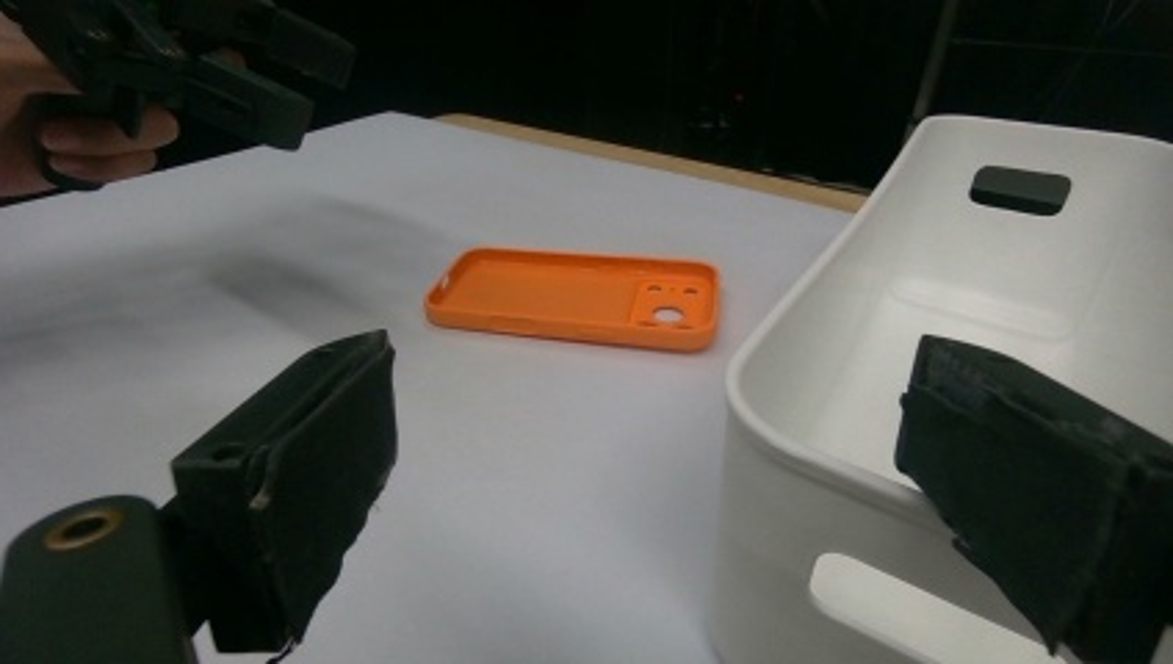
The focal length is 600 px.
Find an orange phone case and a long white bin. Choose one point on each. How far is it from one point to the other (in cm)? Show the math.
Orange phone case: at (623, 300), depth: about 33.0 cm
Long white bin: at (1036, 286), depth: about 30.2 cm
Difference in the image plane: about 20.7 cm
Depth difference = 33.0 - 30.2 = 2.8 cm
Total distance = sqrt(difference in the image plane^2 + depth difference^2) = sqrt(20.7^2 + 2.8^2) = 20.9 cm
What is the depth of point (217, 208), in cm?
45.3
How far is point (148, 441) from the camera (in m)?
0.246
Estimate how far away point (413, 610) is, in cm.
18.3
